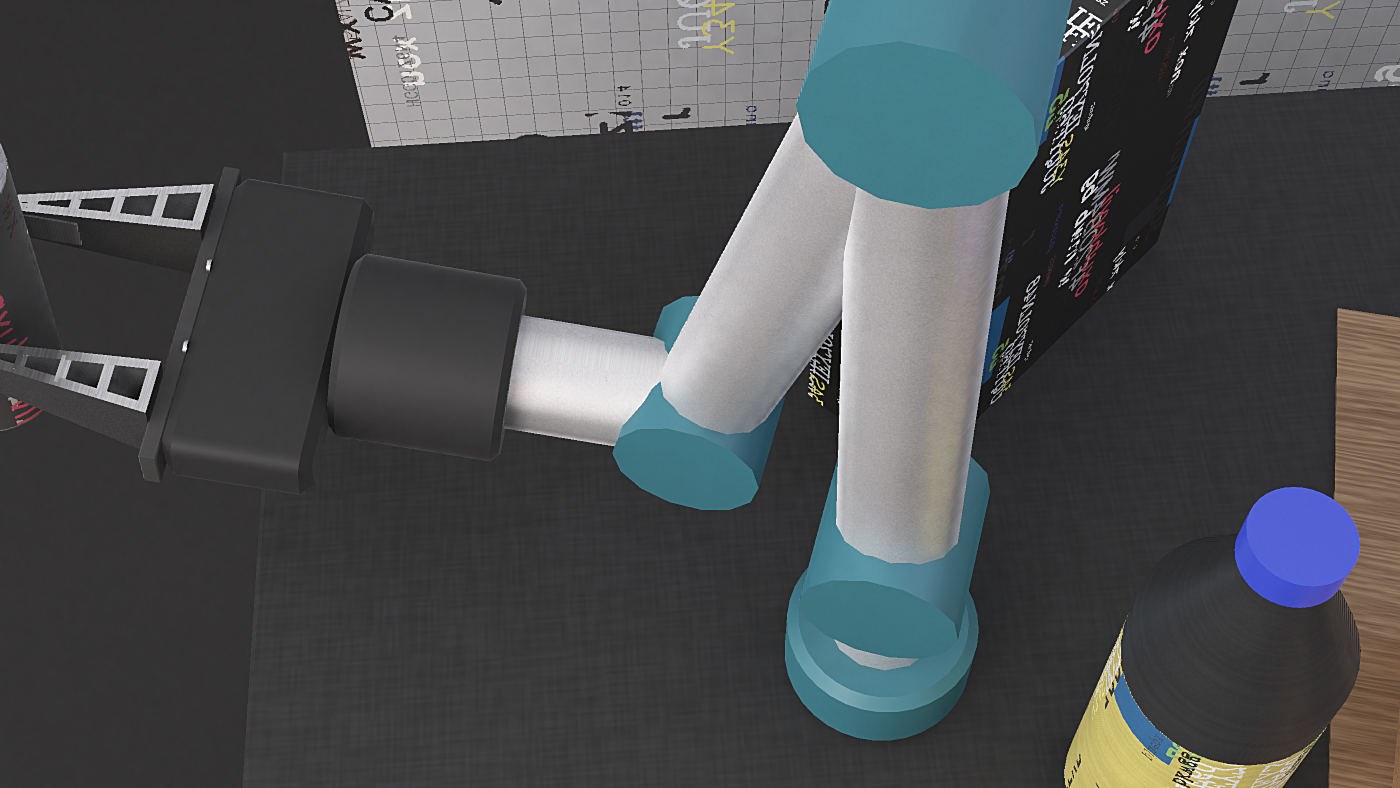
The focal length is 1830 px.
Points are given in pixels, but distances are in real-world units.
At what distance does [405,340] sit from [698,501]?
122 millimetres

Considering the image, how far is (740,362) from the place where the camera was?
0.564m

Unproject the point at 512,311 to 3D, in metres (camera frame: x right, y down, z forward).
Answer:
(-0.064, -0.028, 0.629)

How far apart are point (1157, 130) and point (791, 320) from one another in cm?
23.8

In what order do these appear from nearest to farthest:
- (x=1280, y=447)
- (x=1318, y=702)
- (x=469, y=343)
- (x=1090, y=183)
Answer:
(x=1318, y=702) → (x=469, y=343) → (x=1090, y=183) → (x=1280, y=447)

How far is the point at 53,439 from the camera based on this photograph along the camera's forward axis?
5.706 feet

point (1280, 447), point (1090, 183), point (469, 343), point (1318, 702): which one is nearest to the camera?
point (1318, 702)

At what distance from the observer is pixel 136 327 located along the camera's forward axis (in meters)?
1.807

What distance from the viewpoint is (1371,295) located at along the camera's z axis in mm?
783

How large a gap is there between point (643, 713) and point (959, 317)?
0.875 ft

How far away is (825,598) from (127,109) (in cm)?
155.1

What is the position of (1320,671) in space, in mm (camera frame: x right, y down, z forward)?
(175, 78, 518)

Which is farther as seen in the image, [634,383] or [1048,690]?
[1048,690]

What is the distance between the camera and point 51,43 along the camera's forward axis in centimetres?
200.9

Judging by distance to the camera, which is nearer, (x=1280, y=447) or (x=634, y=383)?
(x=634, y=383)

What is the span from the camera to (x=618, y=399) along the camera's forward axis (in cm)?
63.7

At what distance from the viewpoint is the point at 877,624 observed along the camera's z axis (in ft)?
1.986

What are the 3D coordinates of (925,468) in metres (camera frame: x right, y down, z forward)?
(0.066, 0.022, 0.536)

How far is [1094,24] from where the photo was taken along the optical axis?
579 millimetres

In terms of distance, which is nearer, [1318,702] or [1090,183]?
[1318,702]

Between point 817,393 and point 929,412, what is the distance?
24.2 cm

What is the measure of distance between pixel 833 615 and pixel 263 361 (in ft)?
0.697

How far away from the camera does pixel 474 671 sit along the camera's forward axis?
69.4 cm
